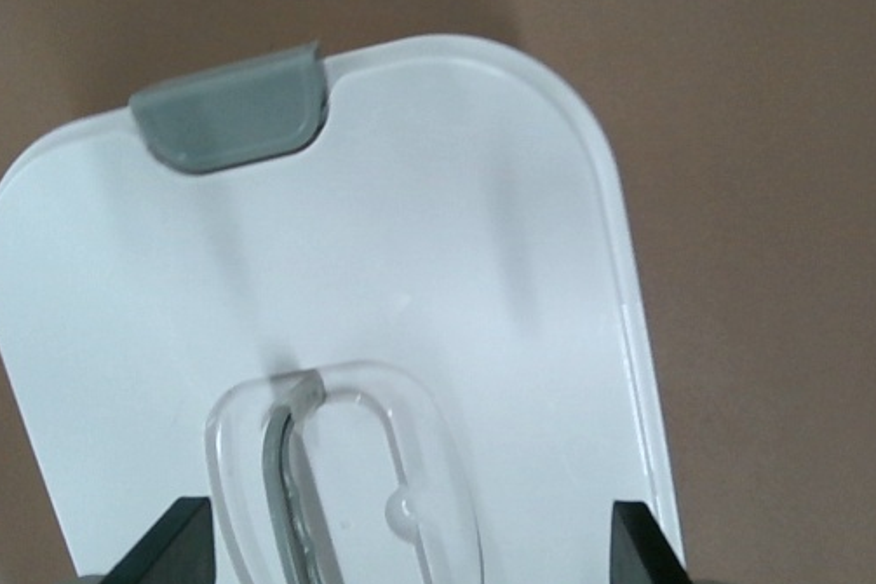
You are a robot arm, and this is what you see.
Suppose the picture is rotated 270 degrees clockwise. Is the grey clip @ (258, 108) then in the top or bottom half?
bottom
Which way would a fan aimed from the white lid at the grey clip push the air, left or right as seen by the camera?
left
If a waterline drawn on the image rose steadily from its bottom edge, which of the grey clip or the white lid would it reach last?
the grey clip
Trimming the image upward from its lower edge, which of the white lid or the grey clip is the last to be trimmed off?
the grey clip
